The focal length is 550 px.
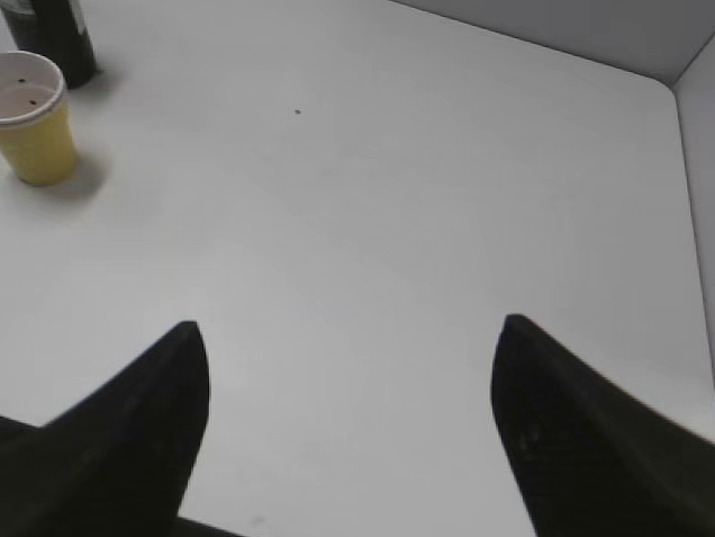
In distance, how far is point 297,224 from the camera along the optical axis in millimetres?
463

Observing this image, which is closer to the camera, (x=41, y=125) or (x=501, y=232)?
(x=41, y=125)

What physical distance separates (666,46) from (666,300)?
318 mm

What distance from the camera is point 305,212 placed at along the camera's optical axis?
47.1cm

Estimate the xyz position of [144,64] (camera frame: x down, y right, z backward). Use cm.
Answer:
(-19.6, -20.5, -52.9)

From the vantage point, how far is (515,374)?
0.11 metres

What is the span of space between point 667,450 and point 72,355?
0.39 metres

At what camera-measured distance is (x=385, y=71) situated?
57.2 centimetres

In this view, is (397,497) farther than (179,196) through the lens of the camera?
No

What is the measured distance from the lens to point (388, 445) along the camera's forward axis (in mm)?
384

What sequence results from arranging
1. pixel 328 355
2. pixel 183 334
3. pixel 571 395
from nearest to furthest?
1. pixel 571 395
2. pixel 183 334
3. pixel 328 355

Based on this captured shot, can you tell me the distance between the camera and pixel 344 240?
0.46 meters

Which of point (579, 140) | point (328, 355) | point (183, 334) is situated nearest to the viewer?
point (183, 334)

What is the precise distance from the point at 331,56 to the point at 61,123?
10.80 inches

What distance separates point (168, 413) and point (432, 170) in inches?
17.51

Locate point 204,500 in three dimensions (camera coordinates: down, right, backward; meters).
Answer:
(0.144, -0.096, -0.353)

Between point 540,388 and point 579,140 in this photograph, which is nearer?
point 540,388

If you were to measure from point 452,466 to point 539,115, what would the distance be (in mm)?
371

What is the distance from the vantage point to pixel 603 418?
0.08m

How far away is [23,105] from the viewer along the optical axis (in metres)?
0.43

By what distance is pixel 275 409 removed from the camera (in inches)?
15.21

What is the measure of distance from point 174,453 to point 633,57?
69.6 centimetres

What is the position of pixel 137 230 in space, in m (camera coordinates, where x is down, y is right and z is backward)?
(-0.030, -0.174, -0.440)
